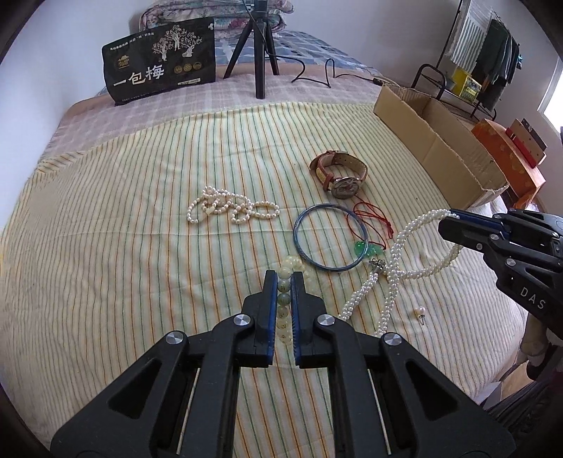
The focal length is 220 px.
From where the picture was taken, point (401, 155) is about 0.282 metres away.
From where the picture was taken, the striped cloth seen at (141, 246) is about 0.164 metres away.
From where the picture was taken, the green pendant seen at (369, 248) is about 0.189 metres away.
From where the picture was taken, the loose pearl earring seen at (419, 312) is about 0.159 metres away.
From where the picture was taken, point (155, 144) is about 0.235 metres away.
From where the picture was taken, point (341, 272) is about 0.175 metres away.
